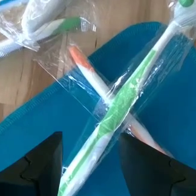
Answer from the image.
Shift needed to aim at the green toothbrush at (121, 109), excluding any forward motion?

right 1.9 cm / up 1.6 cm

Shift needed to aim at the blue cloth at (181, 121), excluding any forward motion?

right 6.6 cm / up 0.2 cm

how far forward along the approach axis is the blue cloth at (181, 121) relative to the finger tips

3.0 cm

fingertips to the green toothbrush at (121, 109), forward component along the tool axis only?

1.5 cm

